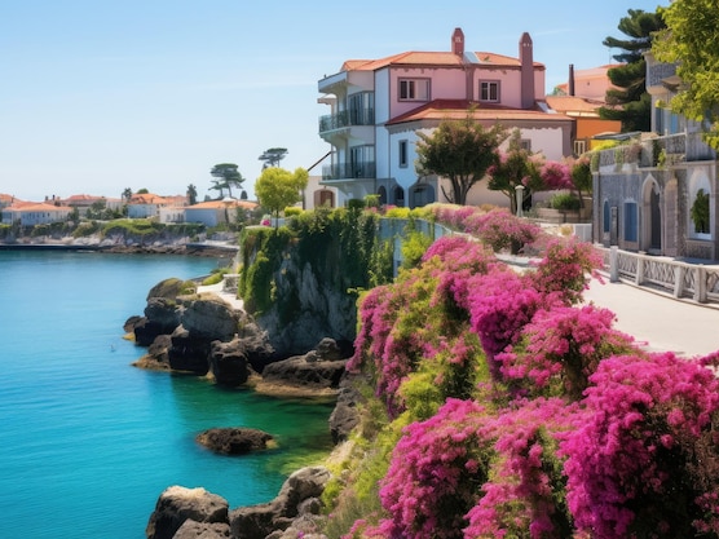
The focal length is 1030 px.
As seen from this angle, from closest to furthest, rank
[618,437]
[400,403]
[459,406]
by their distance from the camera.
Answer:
[618,437], [459,406], [400,403]

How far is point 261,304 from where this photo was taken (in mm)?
62910

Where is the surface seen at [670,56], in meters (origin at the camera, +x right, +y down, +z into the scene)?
(5.00, -3.43, 16.62)

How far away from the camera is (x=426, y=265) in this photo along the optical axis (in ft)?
91.6

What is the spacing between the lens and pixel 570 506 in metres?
11.5

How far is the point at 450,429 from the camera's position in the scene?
15024 mm

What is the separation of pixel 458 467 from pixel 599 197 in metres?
30.3

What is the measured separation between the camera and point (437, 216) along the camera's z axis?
4328 centimetres

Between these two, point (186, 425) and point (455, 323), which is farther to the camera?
point (186, 425)

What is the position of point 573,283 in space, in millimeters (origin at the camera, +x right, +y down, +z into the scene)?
(4042, 269, 19475)

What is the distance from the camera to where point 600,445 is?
11.1 m

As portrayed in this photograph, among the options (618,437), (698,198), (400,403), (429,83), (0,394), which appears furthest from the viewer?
(429,83)

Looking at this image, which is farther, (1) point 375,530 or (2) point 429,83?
(2) point 429,83

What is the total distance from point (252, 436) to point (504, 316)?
25173 millimetres

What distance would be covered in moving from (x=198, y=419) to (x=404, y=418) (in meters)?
29.3

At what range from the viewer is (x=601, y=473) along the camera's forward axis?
11.1 meters

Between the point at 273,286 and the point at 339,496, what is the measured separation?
123 feet

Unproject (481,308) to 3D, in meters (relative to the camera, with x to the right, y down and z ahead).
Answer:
(2.21, 0.70, 18.60)

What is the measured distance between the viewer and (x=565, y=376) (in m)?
14.9

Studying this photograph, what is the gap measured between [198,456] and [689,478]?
32.7m

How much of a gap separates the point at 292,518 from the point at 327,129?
47.4 meters

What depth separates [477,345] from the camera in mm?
21246

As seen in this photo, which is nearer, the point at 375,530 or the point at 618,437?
the point at 618,437
